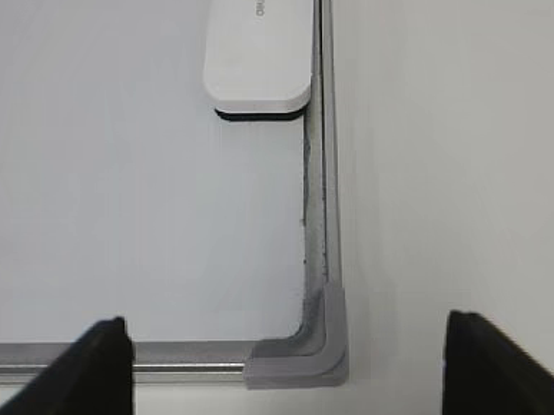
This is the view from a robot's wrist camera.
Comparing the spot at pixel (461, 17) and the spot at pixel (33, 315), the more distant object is the spot at pixel (461, 17).
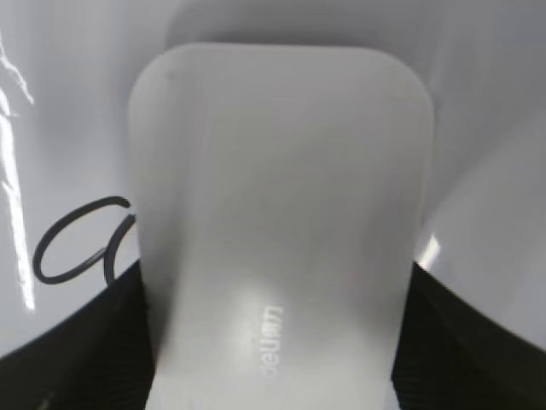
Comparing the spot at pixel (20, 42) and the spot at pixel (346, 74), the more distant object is the spot at pixel (20, 42).
